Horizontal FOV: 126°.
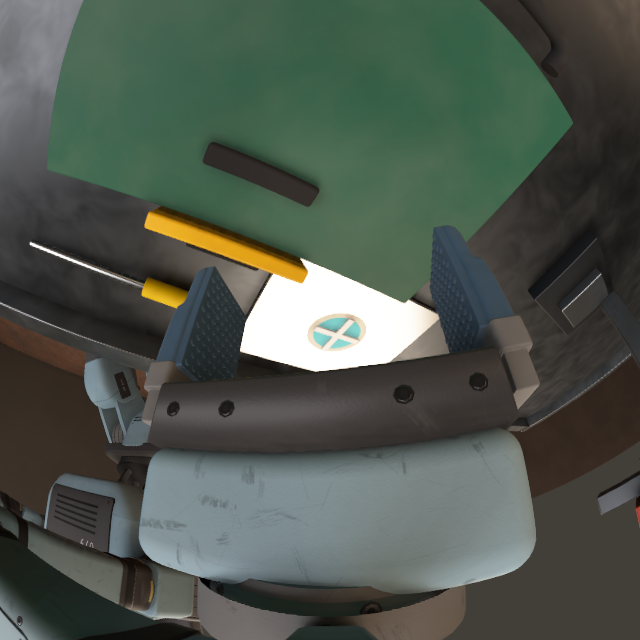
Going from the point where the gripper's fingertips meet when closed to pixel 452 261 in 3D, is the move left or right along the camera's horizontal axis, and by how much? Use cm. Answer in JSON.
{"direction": "right", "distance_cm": 4.3}

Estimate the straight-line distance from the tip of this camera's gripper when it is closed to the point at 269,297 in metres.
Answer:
0.158

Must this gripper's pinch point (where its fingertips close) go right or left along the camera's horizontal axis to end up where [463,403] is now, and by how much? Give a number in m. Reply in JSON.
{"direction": "right", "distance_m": 0.028}

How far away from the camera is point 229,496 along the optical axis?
0.053 meters

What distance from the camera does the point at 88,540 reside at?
1.095 ft

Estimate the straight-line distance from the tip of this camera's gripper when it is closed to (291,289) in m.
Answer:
0.147

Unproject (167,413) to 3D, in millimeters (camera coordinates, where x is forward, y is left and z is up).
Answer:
(71, 43, -26)

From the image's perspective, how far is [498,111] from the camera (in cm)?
10.3

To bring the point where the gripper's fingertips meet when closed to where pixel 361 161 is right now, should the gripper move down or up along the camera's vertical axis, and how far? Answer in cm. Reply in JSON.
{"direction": "up", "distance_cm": 5.9}

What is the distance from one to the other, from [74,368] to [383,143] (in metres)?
2.696

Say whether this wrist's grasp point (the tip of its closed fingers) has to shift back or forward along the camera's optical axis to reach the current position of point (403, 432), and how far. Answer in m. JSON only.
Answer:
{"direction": "back", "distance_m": 0.074}

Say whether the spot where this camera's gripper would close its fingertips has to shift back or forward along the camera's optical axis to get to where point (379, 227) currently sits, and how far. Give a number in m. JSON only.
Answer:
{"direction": "forward", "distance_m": 0.028}

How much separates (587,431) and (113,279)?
274.9 cm

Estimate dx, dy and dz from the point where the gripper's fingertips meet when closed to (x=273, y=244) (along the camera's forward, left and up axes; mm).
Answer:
(32, 30, 24)

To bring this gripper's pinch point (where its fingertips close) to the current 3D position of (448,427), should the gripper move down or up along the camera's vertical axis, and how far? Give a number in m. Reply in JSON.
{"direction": "down", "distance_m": 0.042}

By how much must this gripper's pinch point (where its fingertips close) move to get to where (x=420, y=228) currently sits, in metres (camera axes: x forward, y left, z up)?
(0.030, -0.056, 0.035)

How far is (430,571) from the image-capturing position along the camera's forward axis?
0.036 m

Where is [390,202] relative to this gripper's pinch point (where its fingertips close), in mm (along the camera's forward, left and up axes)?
(16, -35, 44)

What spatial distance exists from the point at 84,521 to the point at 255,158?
731 millimetres

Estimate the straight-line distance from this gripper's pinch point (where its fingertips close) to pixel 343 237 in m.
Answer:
0.044
